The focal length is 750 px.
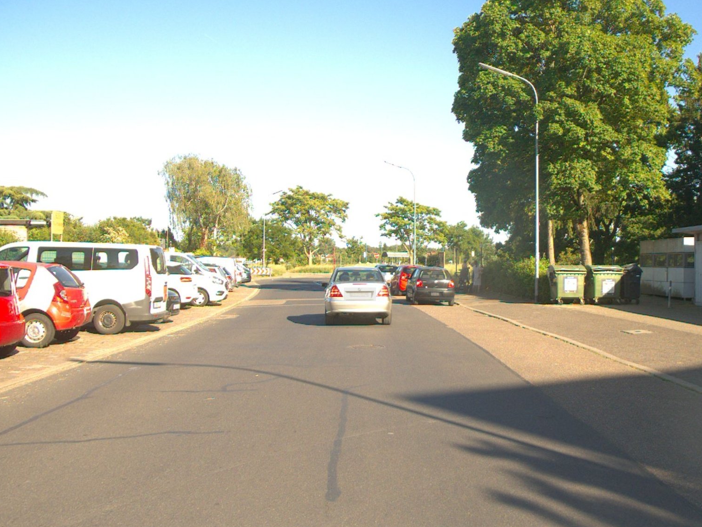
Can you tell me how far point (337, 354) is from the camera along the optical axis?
42.0 ft

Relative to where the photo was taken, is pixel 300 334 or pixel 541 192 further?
pixel 541 192

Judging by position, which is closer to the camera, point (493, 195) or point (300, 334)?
point (300, 334)

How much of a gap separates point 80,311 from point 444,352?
7038mm

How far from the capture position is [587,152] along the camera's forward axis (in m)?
32.5

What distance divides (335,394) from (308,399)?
23.1 inches

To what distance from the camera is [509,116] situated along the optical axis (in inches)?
1283

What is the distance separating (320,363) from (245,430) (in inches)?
180

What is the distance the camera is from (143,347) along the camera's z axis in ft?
49.0

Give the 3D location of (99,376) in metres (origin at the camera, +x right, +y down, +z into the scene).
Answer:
(-3.47, 1.49, 10.63)

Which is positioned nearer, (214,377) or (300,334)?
(214,377)

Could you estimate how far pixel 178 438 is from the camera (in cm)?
681

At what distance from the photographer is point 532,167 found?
35316 millimetres

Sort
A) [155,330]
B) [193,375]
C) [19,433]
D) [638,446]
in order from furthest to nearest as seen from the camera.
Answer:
[155,330], [193,375], [19,433], [638,446]

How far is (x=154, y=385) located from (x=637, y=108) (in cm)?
2550

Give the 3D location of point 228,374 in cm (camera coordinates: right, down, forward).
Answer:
(-170, 147, 1064)

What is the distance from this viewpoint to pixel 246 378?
10.2m

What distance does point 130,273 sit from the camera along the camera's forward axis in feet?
56.6

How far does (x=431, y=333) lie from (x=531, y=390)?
24.8ft

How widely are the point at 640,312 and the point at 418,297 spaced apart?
891 centimetres

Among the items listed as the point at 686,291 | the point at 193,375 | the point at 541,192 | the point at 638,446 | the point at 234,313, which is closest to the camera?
the point at 638,446

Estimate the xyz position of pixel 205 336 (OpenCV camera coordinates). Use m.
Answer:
(-3.15, 1.52, 16.53)

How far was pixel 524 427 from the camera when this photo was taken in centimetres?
708
